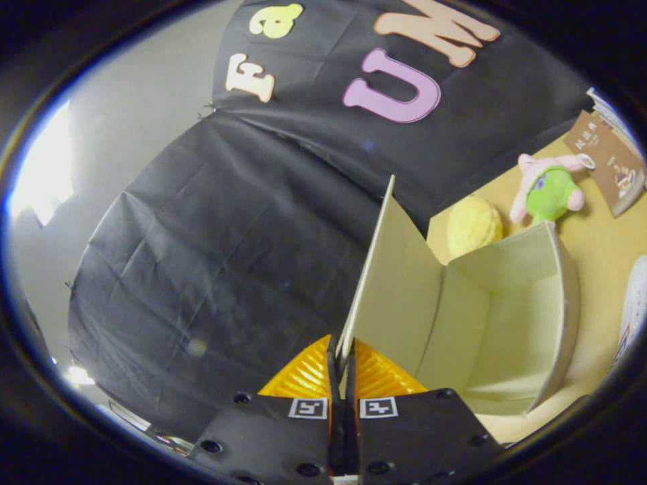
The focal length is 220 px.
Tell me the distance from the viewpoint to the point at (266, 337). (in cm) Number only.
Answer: 72
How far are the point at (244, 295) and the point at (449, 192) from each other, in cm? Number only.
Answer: 95
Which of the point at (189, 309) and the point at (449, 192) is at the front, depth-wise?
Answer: point at (189, 309)
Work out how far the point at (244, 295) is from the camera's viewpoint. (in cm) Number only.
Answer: 75
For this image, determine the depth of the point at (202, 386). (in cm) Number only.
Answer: 58
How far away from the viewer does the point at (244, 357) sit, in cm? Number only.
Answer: 67
